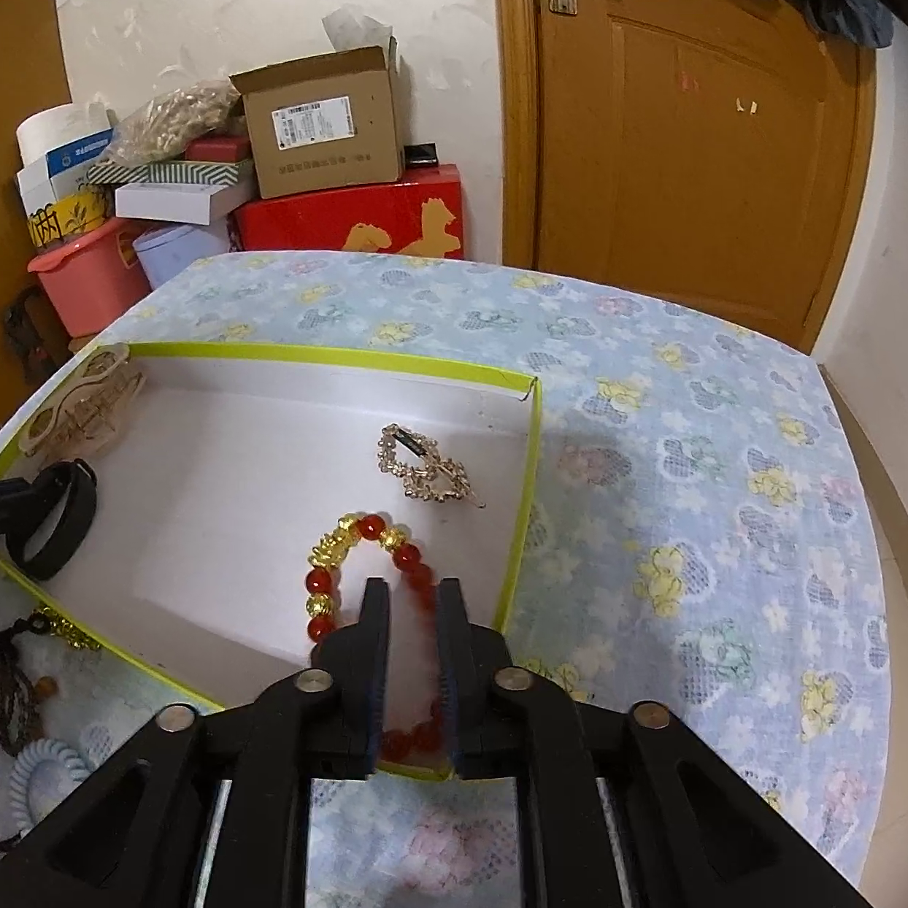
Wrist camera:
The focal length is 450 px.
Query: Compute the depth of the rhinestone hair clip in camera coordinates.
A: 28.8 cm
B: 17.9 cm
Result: B
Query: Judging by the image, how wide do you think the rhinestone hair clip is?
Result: 2.2 cm
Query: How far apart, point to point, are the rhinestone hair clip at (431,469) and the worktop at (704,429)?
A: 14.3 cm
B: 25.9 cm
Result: A
